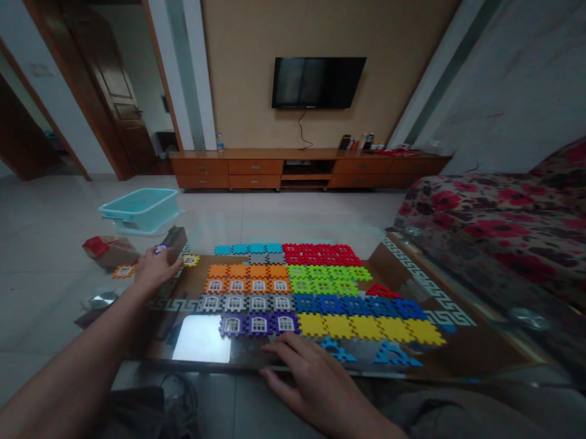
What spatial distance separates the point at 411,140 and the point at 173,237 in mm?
2467

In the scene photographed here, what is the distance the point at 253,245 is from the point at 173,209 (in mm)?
400

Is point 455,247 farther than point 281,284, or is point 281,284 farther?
point 455,247

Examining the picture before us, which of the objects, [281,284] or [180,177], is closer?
[281,284]

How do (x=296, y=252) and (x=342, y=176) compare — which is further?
(x=342, y=176)

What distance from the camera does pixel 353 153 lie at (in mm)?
2396

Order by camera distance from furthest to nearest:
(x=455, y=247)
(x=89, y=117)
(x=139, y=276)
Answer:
(x=89, y=117)
(x=455, y=247)
(x=139, y=276)

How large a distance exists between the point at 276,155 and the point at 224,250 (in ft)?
5.414

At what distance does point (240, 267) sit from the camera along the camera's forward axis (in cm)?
50.5

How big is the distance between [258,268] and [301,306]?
0.510 ft

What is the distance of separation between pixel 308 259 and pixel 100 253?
1.031 meters

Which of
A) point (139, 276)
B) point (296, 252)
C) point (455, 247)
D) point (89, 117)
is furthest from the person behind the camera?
point (89, 117)

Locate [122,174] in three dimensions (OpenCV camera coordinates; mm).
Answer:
(-2336, -823, 2143)

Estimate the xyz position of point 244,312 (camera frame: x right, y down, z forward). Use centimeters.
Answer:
(-10.4, 26.5, 39.7)

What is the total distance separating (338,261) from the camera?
0.598 meters

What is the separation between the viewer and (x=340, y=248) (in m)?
0.653

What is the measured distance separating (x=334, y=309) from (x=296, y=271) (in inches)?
5.30

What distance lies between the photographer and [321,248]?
651mm

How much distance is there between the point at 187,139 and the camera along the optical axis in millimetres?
1693

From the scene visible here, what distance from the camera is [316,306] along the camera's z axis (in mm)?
444

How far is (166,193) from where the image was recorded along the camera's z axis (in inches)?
24.95

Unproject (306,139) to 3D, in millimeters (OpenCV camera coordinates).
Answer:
(124, -1100, 2040)

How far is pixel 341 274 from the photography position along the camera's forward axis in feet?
1.797
